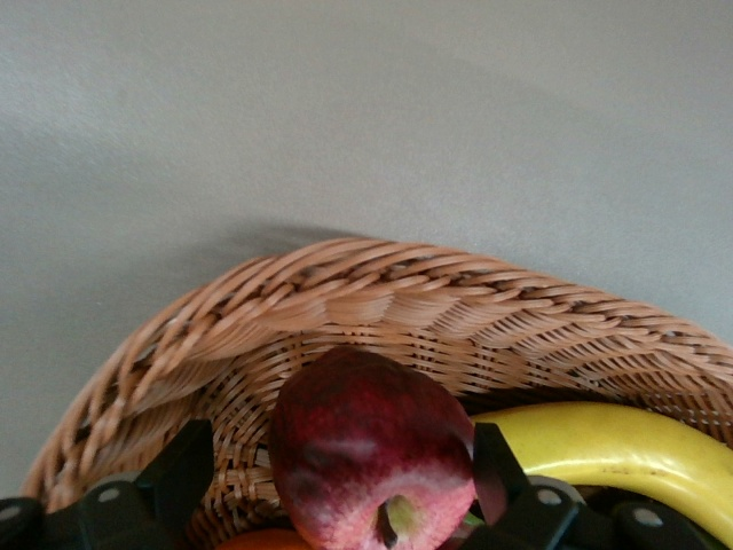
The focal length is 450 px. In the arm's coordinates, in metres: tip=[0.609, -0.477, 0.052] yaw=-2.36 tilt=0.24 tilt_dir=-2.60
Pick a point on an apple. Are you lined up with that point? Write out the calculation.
Apple: at (370, 446)
Going straight down, the gripper lands at: (342, 447)
Error right in the picture ≈ 0.005 m
Error up in the picture ≈ 0.015 m
Picture right, in the arm's axes = (cos(yaw), sin(yaw)) = (cos(-2.36), sin(-2.36)) = (-0.710, -0.704)
Picture up, in the arm's axes = (-sin(yaw), cos(yaw)) = (0.704, -0.710)
Move = error right · picture right + error up · picture up = 0.005 · (-0.710, -0.704) + 0.015 · (0.704, -0.710) = (0.007, -0.014) m
Goal = tip + move = (0.609, -0.477) + (0.007, -0.014) = (0.616, -0.491) m
Distance to move = √(0.007² + (-0.014)²) = 0.016 m
Lined up (within 0.02 m)? 0.016 < 0.02, so yes
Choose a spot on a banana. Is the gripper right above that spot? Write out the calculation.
Banana: at (639, 452)
Going straight down, the gripper lands at: (342, 447)
Error right in the picture ≈ 0.139 m
Error up in the picture ≈ -0.026 m
Picture right, in the arm's axes = (cos(yaw), sin(yaw)) = (cos(-2.36), sin(-2.36)) = (-0.710, -0.704)
Picture up, in the arm's axes = (-sin(yaw), cos(yaw)) = (0.704, -0.710)
Move = error right · picture right + error up · picture up = 0.139 · (-0.710, -0.704) + (-0.026) · (0.704, -0.710) = (-0.117, -0.079) m
Goal = tip + move = (0.609, -0.477) + (-0.117, -0.079) = (0.492, -0.556) m
Distance to move = √((-0.117)² + (-0.079)²) = 0.141 m
Lined up (within 0.02 m)? 0.141 ≥ 0.02, so no
